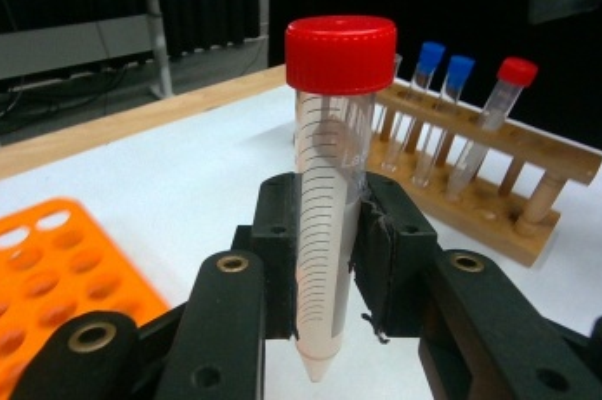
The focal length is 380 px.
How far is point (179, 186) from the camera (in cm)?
33.3
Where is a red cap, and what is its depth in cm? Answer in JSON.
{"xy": [340, 47], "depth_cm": 6.0}
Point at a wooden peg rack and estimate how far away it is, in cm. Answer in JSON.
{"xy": [507, 220], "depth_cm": 29.8}
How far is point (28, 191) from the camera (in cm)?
31.5
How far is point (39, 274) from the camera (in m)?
0.192
